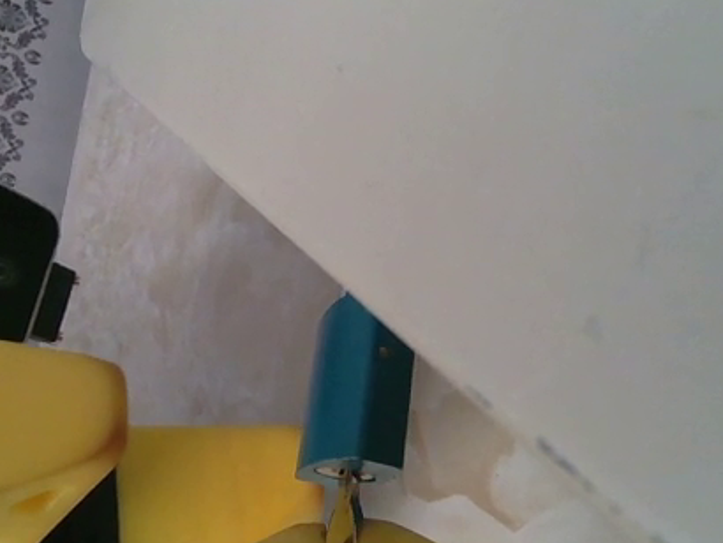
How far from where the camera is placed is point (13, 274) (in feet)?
0.575

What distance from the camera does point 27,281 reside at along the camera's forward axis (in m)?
0.179

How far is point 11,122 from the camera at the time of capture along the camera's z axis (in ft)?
2.080

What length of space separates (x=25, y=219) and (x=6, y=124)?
527mm

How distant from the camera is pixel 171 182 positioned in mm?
358

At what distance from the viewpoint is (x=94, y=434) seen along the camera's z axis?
0.296 feet

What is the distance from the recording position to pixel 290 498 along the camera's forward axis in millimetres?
129

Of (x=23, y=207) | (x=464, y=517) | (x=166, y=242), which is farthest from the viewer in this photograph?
(x=166, y=242)

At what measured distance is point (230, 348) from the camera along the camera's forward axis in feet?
0.863

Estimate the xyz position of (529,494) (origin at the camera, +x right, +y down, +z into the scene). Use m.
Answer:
(0.033, 0.044, 0.138)

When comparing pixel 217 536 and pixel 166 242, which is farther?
pixel 166 242

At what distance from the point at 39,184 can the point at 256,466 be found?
23.58 inches

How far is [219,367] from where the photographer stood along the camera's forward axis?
0.877 feet

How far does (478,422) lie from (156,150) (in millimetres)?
295

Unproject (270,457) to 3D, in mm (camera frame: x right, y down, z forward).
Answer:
(-18, 36, 134)

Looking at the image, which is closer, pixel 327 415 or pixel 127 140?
pixel 327 415

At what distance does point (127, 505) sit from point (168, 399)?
17.5 cm

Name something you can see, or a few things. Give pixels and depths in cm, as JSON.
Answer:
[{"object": "key", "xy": [342, 526], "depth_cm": 8.6}, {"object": "padlock", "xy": [358, 394], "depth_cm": 9.3}]
